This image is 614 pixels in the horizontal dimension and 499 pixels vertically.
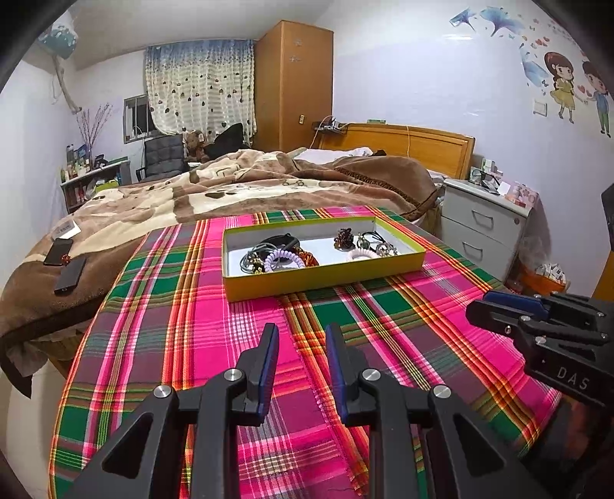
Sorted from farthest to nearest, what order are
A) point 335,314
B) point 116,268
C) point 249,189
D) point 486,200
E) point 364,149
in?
point 364,149 → point 249,189 → point 486,200 → point 116,268 → point 335,314

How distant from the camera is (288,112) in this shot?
180.3 cm

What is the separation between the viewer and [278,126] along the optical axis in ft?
6.150

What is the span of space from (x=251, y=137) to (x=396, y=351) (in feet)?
9.233

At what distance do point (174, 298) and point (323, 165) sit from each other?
1350mm

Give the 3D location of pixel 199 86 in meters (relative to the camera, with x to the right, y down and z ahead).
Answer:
(-1.167, -2.022, 1.838)

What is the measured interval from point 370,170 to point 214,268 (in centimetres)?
96.6

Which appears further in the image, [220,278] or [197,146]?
[197,146]

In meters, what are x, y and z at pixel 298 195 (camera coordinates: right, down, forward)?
(-0.022, -0.276, 0.867)

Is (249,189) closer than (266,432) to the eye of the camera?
No

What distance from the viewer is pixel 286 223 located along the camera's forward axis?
0.394 m

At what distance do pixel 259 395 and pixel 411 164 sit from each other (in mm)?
1095

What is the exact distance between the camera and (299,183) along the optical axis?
108.0 centimetres

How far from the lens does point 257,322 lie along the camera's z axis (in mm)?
235

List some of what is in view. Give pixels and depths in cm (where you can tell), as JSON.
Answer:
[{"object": "shallow yellow box", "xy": [322, 278], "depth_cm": 28.0}, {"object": "brown blanket", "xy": [238, 184]}, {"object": "lilac spiral bracelet", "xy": [283, 260]}]

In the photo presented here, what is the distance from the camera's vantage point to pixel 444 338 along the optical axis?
21.2 cm

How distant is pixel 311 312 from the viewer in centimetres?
25.1

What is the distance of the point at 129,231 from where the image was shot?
57.6cm
